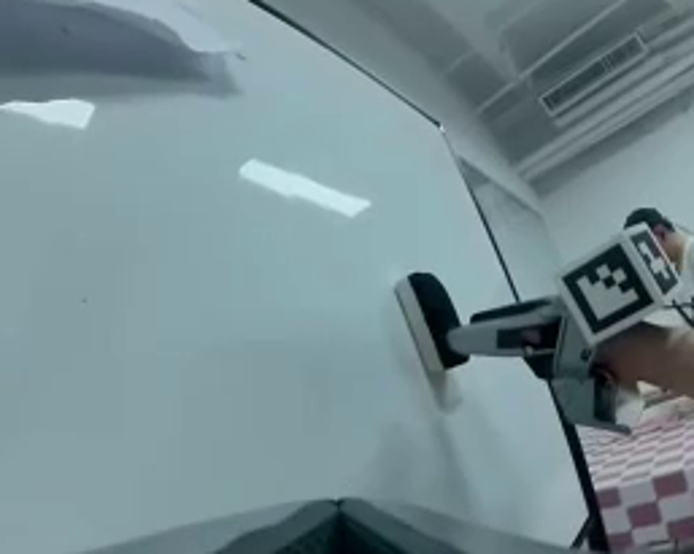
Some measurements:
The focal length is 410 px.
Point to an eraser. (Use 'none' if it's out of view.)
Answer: (x=425, y=336)
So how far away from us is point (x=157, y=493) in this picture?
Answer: Point (x=157, y=493) has a depth from the camera of 184 mm.
